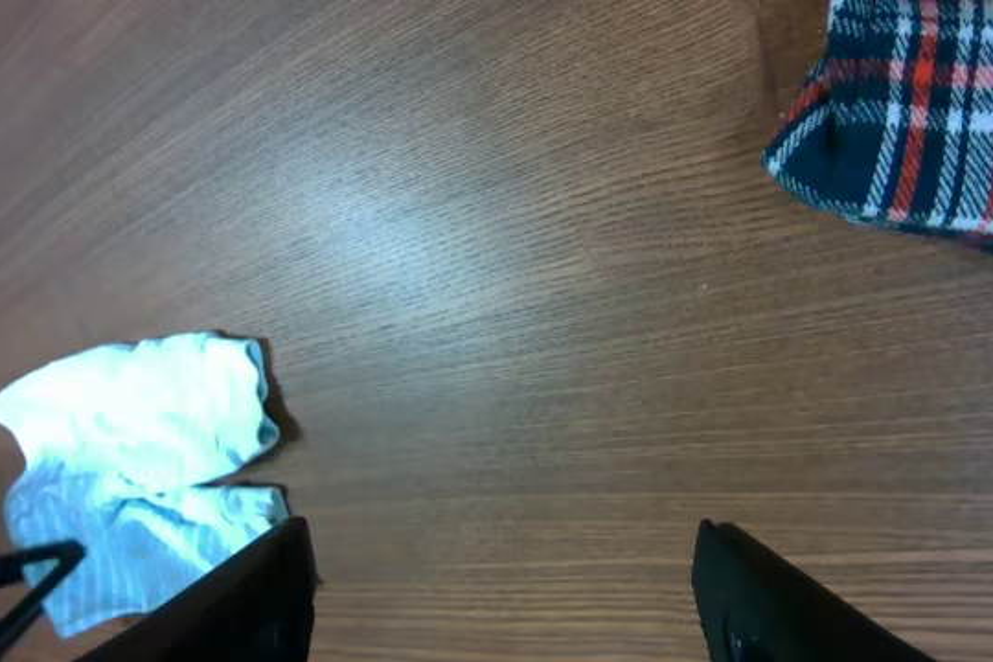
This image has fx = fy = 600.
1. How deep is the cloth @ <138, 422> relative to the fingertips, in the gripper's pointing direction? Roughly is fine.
approximately 25 cm
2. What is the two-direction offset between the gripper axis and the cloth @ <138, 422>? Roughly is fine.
left 25 cm / down 14 cm
